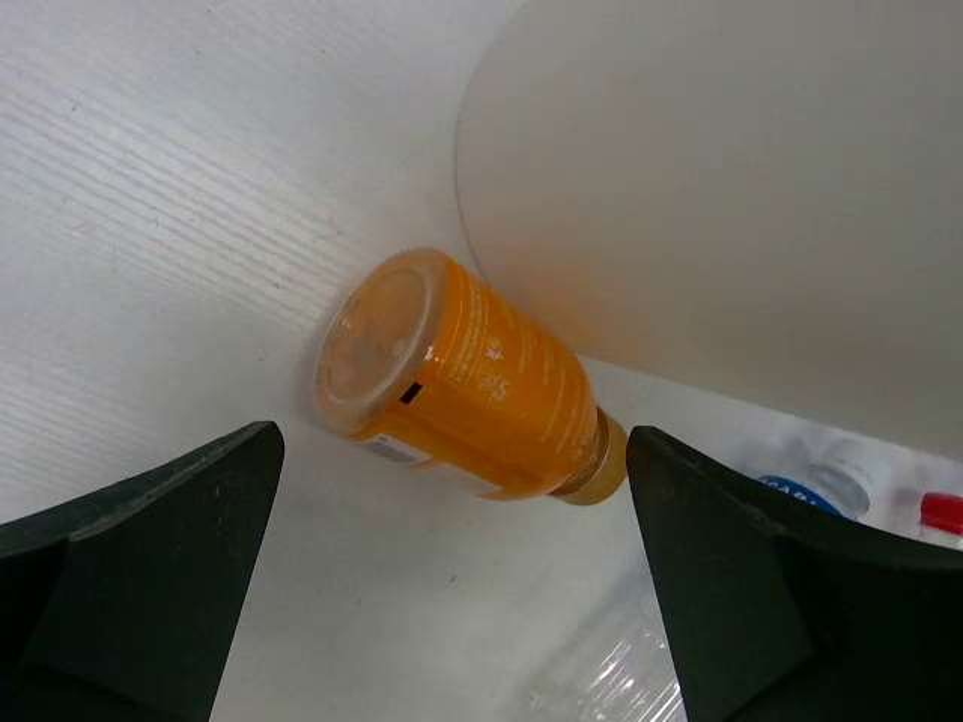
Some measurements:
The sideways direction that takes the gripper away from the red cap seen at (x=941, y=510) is left.
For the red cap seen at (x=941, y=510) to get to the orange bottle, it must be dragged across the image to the left.
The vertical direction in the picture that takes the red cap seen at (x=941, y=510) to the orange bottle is up.
